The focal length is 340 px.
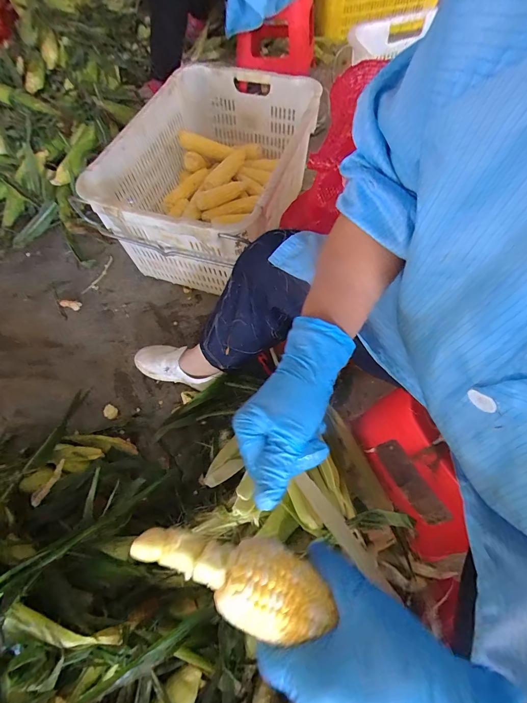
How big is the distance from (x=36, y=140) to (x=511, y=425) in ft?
4.598

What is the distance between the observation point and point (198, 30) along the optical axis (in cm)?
141.4

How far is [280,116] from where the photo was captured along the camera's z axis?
38.31 inches

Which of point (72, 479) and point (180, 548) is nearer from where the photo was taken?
point (180, 548)

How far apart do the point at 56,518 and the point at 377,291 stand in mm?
663

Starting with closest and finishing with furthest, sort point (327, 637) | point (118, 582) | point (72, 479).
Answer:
point (327, 637) → point (118, 582) → point (72, 479)

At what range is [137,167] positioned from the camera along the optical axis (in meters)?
0.869

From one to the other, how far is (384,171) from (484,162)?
11.6 cm

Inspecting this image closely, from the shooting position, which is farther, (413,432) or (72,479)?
(72,479)

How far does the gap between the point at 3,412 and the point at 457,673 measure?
0.937 m

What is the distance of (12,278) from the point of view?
40.85 inches

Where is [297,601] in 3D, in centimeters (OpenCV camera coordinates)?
(2.2, 16.1, 21.8)

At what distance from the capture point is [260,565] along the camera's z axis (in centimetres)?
22.4

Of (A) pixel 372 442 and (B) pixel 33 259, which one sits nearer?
(A) pixel 372 442

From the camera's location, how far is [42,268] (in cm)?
103.7

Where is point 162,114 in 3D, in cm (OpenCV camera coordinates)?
(-26.1, -61.3, 87.6)

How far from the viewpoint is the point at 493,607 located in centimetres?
28.6

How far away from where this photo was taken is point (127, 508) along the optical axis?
603 millimetres

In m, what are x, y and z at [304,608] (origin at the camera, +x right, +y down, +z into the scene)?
(0.026, 0.164, 0.217)

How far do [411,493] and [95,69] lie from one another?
5.322ft

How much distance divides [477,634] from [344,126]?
586 mm

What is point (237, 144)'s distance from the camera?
1100 mm

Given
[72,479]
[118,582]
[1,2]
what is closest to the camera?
[118,582]
